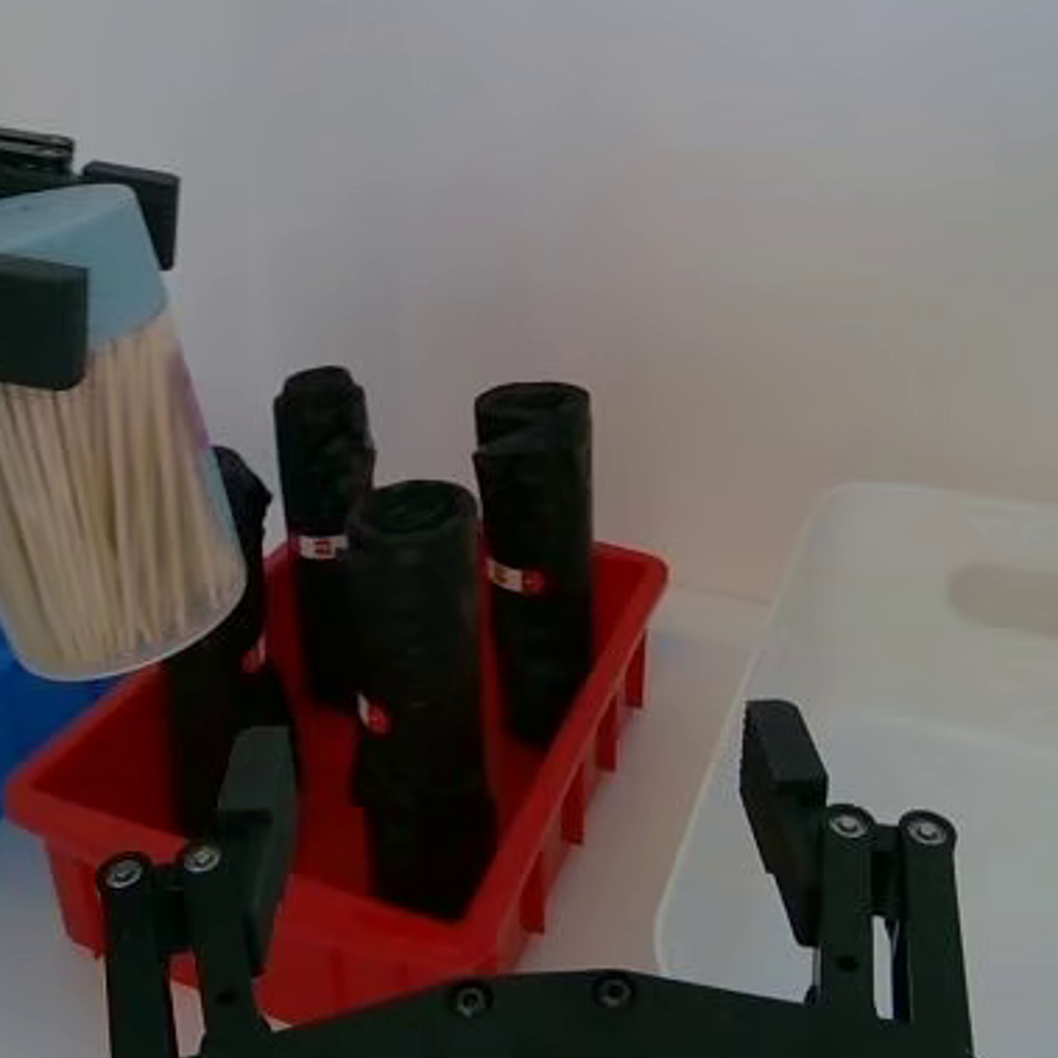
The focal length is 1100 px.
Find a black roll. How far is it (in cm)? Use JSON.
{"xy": [531, 459], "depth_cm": 42.1}
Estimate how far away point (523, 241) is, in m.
0.57
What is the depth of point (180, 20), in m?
0.60
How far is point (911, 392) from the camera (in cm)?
52.4
